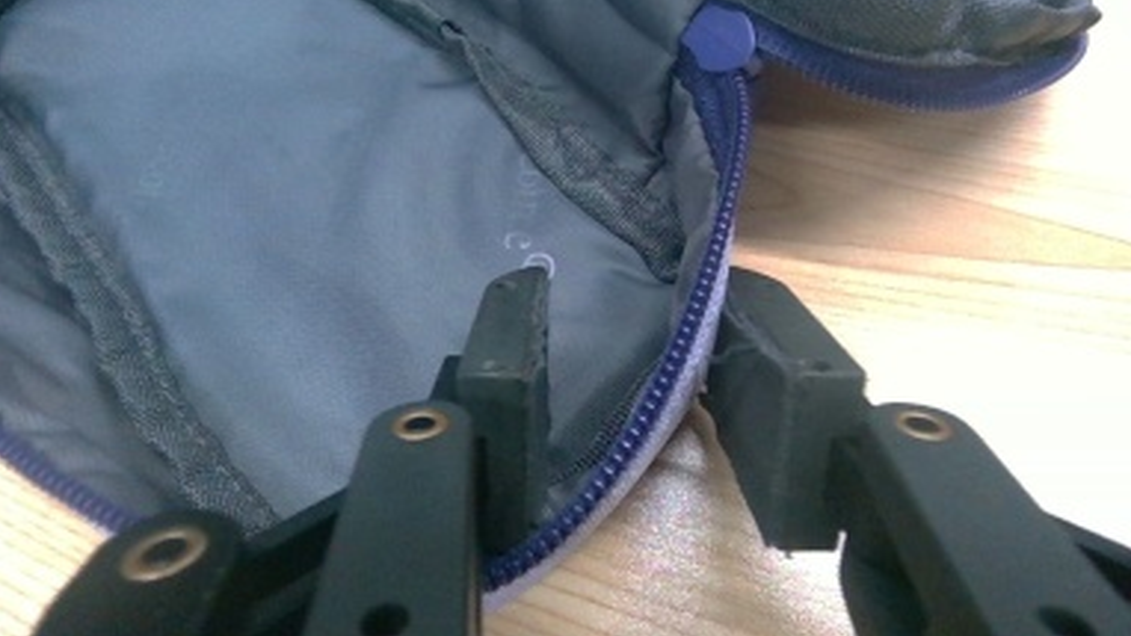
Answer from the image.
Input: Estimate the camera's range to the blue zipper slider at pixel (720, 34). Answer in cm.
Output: 10.7 cm.
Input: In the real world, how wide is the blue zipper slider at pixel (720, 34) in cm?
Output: 1.2 cm.
